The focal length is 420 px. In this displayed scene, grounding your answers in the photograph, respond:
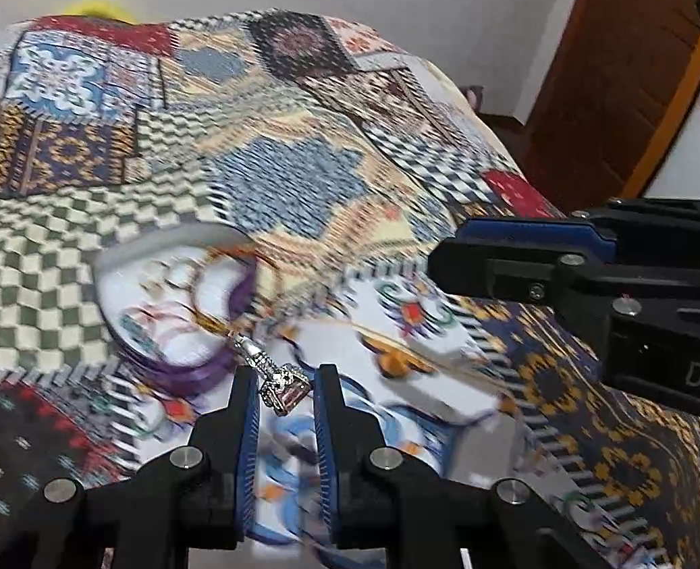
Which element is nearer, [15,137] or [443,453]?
[443,453]

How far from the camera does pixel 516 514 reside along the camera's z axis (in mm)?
64

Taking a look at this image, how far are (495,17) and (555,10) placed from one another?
44.2 cm

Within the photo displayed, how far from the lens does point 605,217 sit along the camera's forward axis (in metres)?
0.13

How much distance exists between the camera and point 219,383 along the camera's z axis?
0.21 metres

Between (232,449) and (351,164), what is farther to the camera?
(351,164)

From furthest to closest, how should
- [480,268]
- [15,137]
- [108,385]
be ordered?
[15,137]
[108,385]
[480,268]

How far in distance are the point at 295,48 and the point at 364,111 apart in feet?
0.88

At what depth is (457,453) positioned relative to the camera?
0.569 ft

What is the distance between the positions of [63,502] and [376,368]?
15.8 centimetres

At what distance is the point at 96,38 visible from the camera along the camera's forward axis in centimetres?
43.8

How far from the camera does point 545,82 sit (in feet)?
6.00

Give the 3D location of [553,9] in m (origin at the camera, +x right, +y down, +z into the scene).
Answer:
(1.112, -1.377, 1.605)

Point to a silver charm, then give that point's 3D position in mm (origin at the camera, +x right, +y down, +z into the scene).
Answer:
(280,385), at (-21, 31, 122)

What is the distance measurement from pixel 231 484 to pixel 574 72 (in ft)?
7.32

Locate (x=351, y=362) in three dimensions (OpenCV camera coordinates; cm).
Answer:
(0.1, 3.8, 20.0)

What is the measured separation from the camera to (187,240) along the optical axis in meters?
0.24

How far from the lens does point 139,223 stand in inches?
10.51
